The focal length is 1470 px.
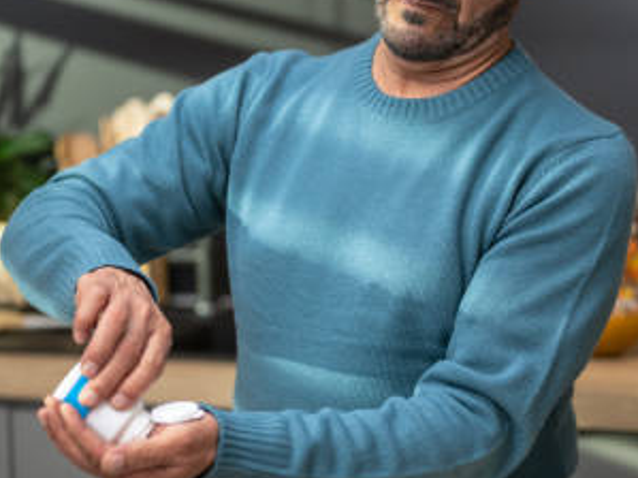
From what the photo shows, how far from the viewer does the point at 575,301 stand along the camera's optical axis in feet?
4.51

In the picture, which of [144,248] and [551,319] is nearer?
[551,319]

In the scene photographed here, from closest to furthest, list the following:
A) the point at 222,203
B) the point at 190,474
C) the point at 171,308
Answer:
the point at 190,474 < the point at 222,203 < the point at 171,308

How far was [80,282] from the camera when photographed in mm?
1363

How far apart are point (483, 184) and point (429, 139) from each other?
0.28ft

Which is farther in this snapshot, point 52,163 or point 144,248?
point 52,163

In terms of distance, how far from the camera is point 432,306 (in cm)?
147

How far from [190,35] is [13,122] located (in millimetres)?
466

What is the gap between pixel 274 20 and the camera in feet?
9.94

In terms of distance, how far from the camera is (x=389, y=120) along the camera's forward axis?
60.9 inches

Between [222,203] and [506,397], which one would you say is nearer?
[506,397]

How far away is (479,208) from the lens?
145 cm

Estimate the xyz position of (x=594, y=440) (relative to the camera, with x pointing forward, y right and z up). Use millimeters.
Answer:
(2281, 429, -314)

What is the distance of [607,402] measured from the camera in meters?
2.25

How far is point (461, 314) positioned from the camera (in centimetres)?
138

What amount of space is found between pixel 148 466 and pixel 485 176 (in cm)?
49

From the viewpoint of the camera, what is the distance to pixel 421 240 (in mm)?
1472

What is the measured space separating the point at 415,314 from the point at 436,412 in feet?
0.63

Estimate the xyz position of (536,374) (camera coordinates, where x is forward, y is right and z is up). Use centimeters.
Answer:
(134, 20, -12)

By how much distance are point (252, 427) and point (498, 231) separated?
1.14 feet

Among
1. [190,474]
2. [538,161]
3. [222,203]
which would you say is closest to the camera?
[190,474]

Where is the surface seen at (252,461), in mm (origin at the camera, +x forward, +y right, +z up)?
(1245, -56, -189)

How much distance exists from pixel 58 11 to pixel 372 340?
190 centimetres
